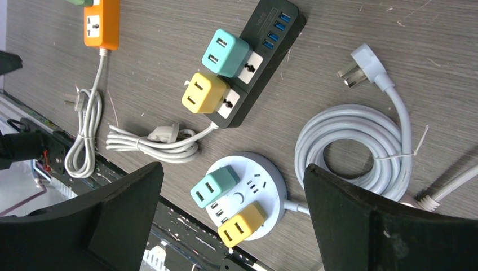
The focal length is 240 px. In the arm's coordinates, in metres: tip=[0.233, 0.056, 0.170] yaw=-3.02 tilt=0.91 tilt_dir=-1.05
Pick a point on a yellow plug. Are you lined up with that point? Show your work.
Yellow plug: pixel (239, 227)
Going straight down, the gripper lands at: (293, 145)
Offset right in the image ≈ -0.040 m
Offset up in the image ≈ -0.082 m
Image right, in the arm's axes = (cos(yaw), sin(yaw)) = (cos(-3.02), sin(-3.02)) = (-0.993, -0.121)
Image up, in the arm's axes = (-sin(yaw), cos(yaw)) = (0.121, -0.993)
Move = offset right × image right + offset up × image up = -0.040 × (-0.993, -0.121) + (-0.082) × (0.121, -0.993) = (0.030, 0.086) m
Goal = tip + move = (0.233, 0.056) + (0.030, 0.086) = (0.263, 0.142) m
Length of the move = √(0.030² + 0.086²) = 0.091 m
Lined up (within 0.02 m)? 0.091 ≥ 0.02, so no
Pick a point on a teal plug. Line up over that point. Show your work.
Teal plug: pixel (220, 180)
Going straight down, the gripper lands at: (293, 145)
Offset right in the image ≈ -0.065 m
Offset up in the image ≈ -0.035 m
Image right, in the arm's axes = (cos(yaw), sin(yaw)) = (cos(-3.02), sin(-3.02)) = (-0.993, -0.121)
Image up, in the arm's axes = (-sin(yaw), cos(yaw)) = (0.121, -0.993)
Move = offset right × image right + offset up × image up = -0.065 × (-0.993, -0.121) + (-0.035) × (0.121, -0.993) = (0.060, 0.043) m
Goal = tip + move = (0.233, 0.056) + (0.060, 0.043) = (0.293, 0.099) m
Length of the move = √(0.060² + 0.043²) = 0.074 m
Lined up before moving (within 0.02 m)? 0.074 ≥ 0.02, so no
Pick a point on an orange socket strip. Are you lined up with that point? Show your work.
Orange socket strip: pixel (102, 13)
Going straight down, the gripper lands at: (293, 145)
Offset right in the image ≈ -0.299 m
Offset up in the image ≈ 0.202 m
Image right, in the arm's axes = (cos(yaw), sin(yaw)) = (cos(-3.02), sin(-3.02)) = (-0.993, -0.121)
Image up, in the arm's axes = (-sin(yaw), cos(yaw)) = (0.121, -0.993)
Move = offset right × image right + offset up × image up = -0.299 × (-0.993, -0.121) + 0.202 × (0.121, -0.993) = (0.321, -0.164) m
Goal = tip + move = (0.233, 0.056) + (0.321, -0.164) = (0.554, -0.108) m
Length of the move = √(0.321² + (-0.164)²) = 0.360 m
Lined up (within 0.02 m)? 0.360 ≥ 0.02, so no
